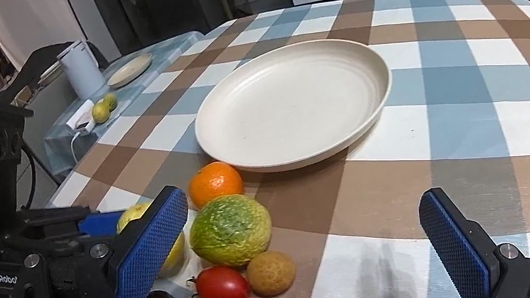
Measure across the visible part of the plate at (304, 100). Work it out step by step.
True size: about 20.0 cm
Edge pixels: (198, 142), (389, 70)
Size in pixels = sqrt((389 - 198)^2 + (142 - 70)^2) = 204 px
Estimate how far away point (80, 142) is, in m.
0.660
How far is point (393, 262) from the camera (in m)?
0.151
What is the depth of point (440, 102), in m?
0.249
